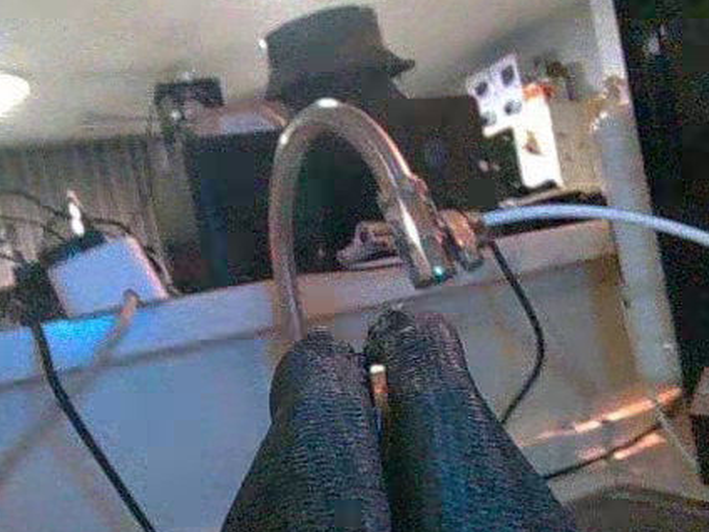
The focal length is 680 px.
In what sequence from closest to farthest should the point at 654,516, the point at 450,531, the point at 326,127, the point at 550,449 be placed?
the point at 450,531, the point at 326,127, the point at 654,516, the point at 550,449

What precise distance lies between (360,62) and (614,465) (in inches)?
18.18

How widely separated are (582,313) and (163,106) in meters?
0.496

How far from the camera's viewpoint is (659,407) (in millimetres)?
572

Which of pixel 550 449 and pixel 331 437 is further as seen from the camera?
pixel 550 449

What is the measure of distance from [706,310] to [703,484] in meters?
0.147

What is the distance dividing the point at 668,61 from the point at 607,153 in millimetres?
89

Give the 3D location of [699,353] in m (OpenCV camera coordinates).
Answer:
(0.265, 0.069, 0.532)

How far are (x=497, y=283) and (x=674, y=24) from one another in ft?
0.793

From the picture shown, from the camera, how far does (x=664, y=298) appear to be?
1.834 feet

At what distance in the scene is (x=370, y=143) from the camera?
363 mm

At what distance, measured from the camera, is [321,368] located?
3.16 inches

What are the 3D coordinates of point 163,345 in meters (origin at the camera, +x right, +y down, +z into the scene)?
(-0.136, 0.057, 0.470)

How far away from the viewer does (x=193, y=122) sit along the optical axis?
639 millimetres

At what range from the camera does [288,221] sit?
474 mm

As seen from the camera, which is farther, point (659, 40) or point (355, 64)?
point (355, 64)

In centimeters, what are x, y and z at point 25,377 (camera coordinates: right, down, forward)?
(-21.5, 7.3, 42.5)

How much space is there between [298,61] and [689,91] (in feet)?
1.229

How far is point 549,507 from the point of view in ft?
0.211

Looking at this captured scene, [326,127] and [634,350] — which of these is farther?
[634,350]

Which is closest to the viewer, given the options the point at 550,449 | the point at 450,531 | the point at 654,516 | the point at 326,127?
the point at 450,531

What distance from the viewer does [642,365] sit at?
0.572m

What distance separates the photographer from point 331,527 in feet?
0.193
